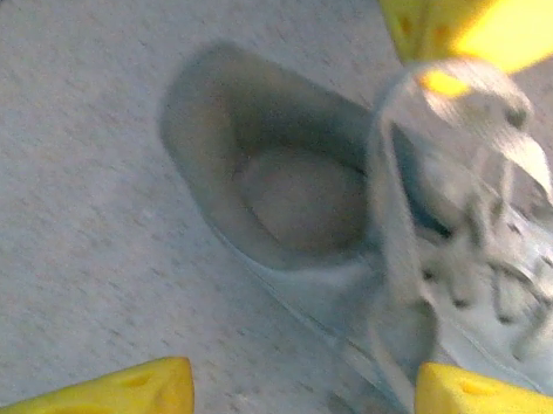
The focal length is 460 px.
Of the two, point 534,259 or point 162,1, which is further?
point 162,1

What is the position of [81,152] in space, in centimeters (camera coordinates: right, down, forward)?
(-13.4, -3.7, 32.0)

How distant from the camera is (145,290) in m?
0.261

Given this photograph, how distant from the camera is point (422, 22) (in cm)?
11.3

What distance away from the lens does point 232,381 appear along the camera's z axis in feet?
0.742

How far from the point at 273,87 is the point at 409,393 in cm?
11.7

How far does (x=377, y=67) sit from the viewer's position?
0.933 ft

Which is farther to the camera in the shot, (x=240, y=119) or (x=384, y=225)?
(x=240, y=119)

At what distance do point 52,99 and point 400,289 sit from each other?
322mm

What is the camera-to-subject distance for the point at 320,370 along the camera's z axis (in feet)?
0.712

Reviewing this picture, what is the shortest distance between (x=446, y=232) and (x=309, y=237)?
12.9cm

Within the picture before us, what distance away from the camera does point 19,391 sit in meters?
0.255

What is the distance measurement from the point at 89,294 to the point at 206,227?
7.9 centimetres

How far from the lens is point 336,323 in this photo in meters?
0.150

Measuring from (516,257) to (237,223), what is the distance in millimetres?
89

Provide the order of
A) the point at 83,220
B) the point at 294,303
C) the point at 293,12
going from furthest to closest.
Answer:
the point at 293,12 > the point at 83,220 > the point at 294,303

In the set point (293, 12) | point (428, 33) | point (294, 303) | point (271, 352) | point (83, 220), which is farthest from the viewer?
point (293, 12)

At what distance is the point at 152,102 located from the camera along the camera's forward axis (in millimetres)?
322

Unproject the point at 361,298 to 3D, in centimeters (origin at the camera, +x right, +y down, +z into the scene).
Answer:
(2.6, 2.8, 13.6)

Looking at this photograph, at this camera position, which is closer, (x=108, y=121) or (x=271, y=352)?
(x=271, y=352)

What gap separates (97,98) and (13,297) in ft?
0.488

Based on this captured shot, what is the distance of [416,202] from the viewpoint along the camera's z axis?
0.129 meters

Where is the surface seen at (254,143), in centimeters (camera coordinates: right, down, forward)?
(-0.9, -2.7, 19.4)
